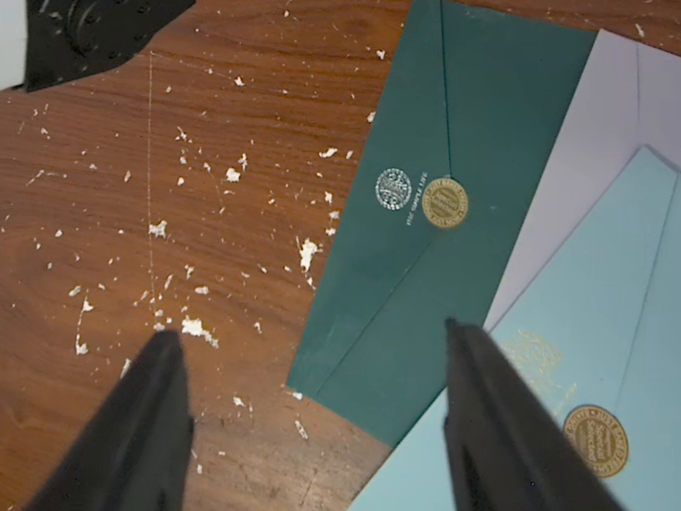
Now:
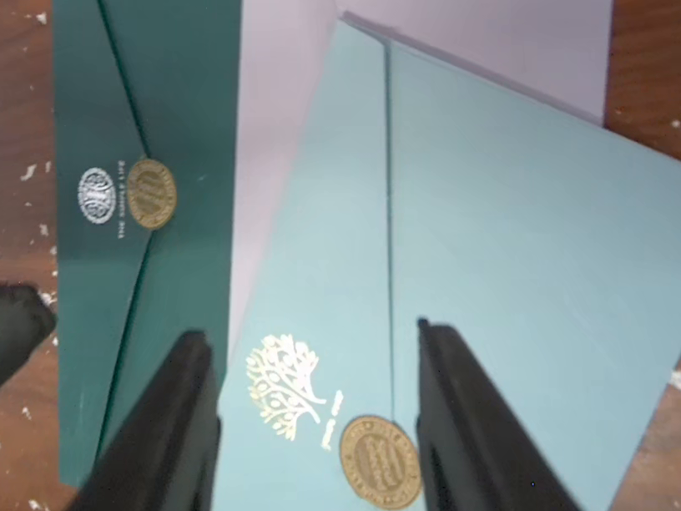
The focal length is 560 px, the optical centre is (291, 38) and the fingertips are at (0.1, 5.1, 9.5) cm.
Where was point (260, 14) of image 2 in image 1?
[580, 122]
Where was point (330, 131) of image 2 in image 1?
[618, 214]
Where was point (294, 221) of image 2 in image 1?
[570, 263]
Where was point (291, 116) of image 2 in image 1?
[587, 194]
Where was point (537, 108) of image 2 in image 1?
out of view
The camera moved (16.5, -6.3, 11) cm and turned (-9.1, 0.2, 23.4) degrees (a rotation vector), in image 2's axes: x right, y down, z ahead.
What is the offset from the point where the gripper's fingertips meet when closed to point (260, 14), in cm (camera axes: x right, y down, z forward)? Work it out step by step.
In image 1: (580, 122)
Lens distortion: small
With the camera's turn undone = (580, 122) rotated by (9.1, -0.2, -23.4) degrees = (571, -87)
Disparity in x = 571 − 260 = 311 px
Pixels from centre = 571 − 291 = 280 px
Depth = (focal length × move right − pixels from centre × move ahead) / disparity = (560 × 16.5 − 280 × 11) / 311 = (9240 − 3080) / 311 = 6160 / 311 = 19.8 cm
Right of the camera = (x − centre x) × depth / focal length = (260 − 291) × 19.8 / 560 = -1.1 cm
Down from the camera = (y − centre y) × depth / focal length = (14 − 38) × 19.8 / 560 = -0.8 cm
From the fingertips = (right, down, depth) − fingertips = (-1.1, -0.8, 19.8) − (0.1, 5.1, 9.5) = (-1.2, -5.9, 10.3) cm
If I closed now, would that point be between the fingertips? no
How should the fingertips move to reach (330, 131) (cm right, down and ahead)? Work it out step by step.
In image 1: (618, 214)
Lens distortion: small
With the camera's turn undone = (618, 214) rotated by (9.1, -0.2, -23.4) degrees = (634, -17)
Disparity in x = 634 − 330 = 304 px
Pixels from centre = 634 − 291 = 343 px
Depth = (focal length × move right − pixels from centre × move ahead) / disparity = (560 × 16.5 − 343 × 11) / 304 = (9240 − 3773) / 304 = 5467 / 304 = 18.0 cm
Right of the camera ≈ 1.2 cm
Down from the camera ≈ 2.8 cm
From the fingertips = (right, down, depth) − fingertips = (1.2, 2.8, 18.0) − (0.1, 5.1, 9.5) = (1.1, -2.3, 8.5) cm
If I closed now, would that point be between the fingertips? no
